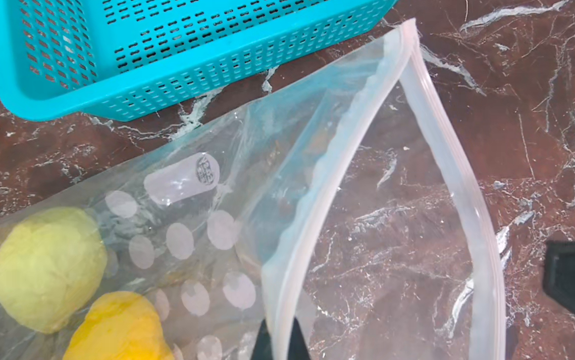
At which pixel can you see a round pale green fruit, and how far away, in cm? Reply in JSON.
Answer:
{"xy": [49, 269], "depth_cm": 25.0}

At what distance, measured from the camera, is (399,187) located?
31.7 centimetres

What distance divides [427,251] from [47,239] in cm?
30.4

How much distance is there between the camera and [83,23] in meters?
0.33

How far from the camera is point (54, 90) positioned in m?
0.25

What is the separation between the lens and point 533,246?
12.19 inches

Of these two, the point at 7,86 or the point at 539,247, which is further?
the point at 539,247

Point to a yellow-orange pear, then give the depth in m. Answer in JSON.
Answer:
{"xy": [120, 355], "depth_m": 0.242}

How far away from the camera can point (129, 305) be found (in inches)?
10.39

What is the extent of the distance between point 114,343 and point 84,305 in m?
0.04

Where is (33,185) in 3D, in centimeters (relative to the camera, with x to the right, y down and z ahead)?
(-23.7, 0.4, 31.3)

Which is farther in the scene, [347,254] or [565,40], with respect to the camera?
[565,40]

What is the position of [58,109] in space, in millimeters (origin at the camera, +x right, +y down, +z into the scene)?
(-151, -44, 216)

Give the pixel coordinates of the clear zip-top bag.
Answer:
(324,171)

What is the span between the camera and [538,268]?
1.004 ft

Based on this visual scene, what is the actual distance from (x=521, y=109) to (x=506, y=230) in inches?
4.55

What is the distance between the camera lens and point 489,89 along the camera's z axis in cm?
34.1

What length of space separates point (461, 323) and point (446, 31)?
0.872 ft

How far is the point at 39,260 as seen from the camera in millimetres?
247

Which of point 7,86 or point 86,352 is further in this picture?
point 86,352
